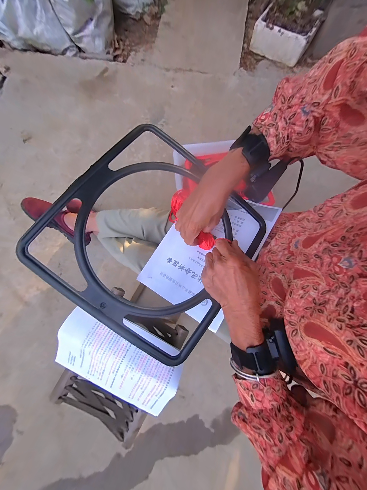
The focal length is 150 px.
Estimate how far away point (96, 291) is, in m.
0.27
